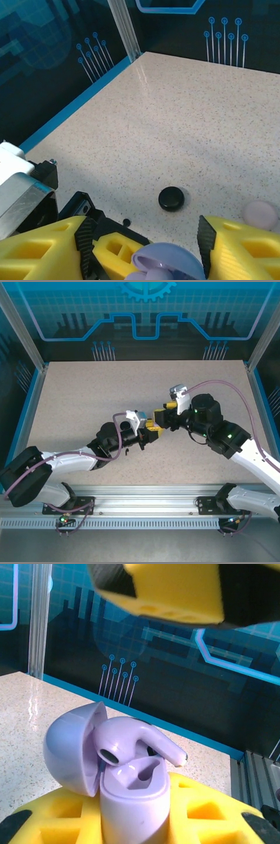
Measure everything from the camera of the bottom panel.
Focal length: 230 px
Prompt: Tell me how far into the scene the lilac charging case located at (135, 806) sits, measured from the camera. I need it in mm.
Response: 57

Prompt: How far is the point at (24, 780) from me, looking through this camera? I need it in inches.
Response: 14.3

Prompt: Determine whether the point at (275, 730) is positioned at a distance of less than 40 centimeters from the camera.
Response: No.

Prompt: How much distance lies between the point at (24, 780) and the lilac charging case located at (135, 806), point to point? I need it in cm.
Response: 37.4

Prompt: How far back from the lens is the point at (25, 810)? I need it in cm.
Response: 6.1

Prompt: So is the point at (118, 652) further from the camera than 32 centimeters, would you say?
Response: Yes.

